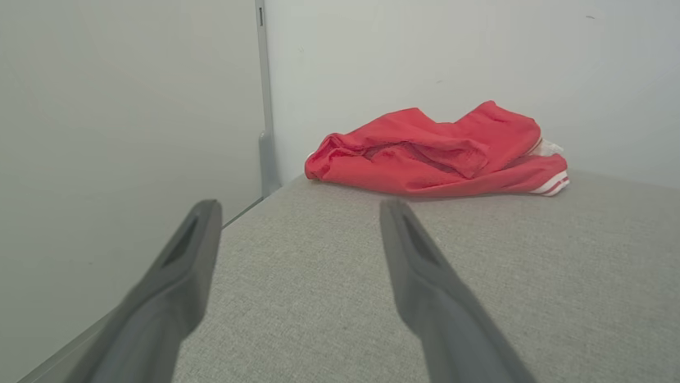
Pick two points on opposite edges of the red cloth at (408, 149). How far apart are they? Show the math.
Real span ≈ 25.5 cm
Opposite edges: (315, 151), (535, 147)
Span in pixels = sqrt((535 - 315)^2 + (151 - 147)^2) = 220 px
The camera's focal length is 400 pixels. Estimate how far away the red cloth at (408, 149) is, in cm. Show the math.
Distance from the camera = focal length * real span / span in pixels = 400 * 25.5 / 220 = 46.4 cm
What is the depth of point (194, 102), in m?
0.77
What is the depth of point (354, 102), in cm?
85.3
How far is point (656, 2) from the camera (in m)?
0.52
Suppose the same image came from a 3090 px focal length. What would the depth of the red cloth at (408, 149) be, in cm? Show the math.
Distance from the camera = focal length * real span / span in pixels = 3090 * 25.5 / 220 = 358.2 cm
